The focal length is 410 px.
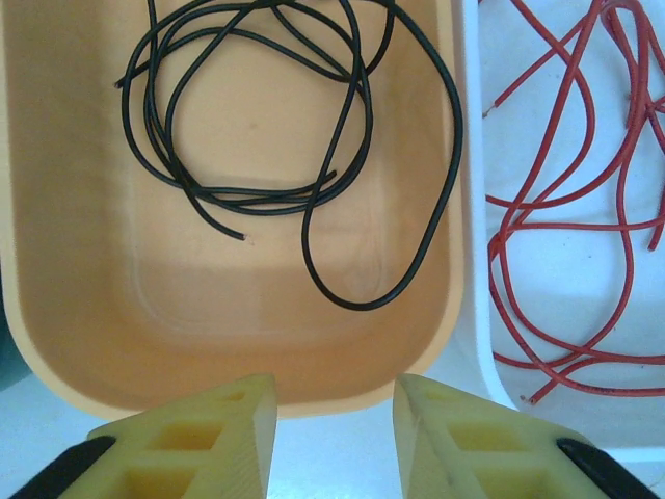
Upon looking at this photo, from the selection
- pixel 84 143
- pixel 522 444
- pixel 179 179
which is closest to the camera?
pixel 522 444

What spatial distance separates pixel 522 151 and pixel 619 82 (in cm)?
6.5

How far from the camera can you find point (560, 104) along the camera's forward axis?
211mm

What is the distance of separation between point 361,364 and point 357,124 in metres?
0.118

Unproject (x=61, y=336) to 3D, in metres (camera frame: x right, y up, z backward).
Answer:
(-0.103, -0.033, -0.155)

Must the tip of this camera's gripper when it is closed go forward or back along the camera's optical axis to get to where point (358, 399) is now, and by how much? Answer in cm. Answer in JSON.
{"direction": "forward", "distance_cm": 5.4}

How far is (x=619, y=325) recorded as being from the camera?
216 millimetres

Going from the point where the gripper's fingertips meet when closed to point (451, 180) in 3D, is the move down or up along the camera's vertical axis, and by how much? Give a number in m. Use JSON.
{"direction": "up", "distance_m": 0.059}

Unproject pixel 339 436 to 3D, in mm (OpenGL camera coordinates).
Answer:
(5, -97, -212)

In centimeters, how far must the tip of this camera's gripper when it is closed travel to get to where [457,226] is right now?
8.4

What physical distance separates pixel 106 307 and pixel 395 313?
0.444 ft

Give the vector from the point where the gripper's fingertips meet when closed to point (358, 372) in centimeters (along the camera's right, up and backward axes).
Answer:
(1.0, -1.7, -7.3)

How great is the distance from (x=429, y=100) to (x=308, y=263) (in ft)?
0.304

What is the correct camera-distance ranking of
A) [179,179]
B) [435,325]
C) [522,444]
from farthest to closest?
1. [179,179]
2. [435,325]
3. [522,444]

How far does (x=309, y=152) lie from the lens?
20.8cm

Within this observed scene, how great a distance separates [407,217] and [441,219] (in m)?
0.038

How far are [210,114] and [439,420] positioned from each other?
0.185 metres

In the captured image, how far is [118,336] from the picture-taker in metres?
0.185

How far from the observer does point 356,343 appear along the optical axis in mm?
200

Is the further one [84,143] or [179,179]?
[179,179]

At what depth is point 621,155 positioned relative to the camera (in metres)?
0.213

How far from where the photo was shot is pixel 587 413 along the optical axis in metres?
0.182

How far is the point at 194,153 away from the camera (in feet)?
0.674

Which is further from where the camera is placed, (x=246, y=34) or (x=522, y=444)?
(x=246, y=34)

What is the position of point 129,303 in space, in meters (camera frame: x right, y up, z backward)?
(-0.099, -0.026, -0.200)

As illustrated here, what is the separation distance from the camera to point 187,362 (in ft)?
0.627
